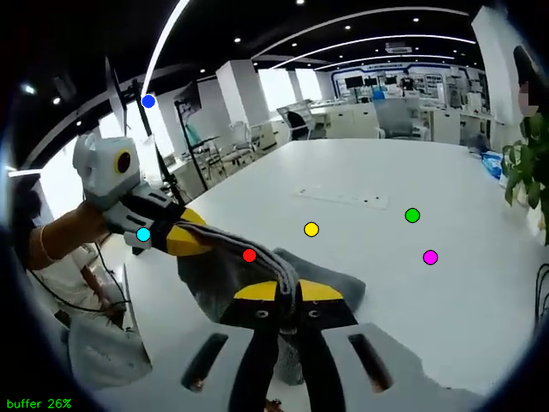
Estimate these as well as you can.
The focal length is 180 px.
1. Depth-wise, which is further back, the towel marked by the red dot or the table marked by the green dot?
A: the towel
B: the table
B
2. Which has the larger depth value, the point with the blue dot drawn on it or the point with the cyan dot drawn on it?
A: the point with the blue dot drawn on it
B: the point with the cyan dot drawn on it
A
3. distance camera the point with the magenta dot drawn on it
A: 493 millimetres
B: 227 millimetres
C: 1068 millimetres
B
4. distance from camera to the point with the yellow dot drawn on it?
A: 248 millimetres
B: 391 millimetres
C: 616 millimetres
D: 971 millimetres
B
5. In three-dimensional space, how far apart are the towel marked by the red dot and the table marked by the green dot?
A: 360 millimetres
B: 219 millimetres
A
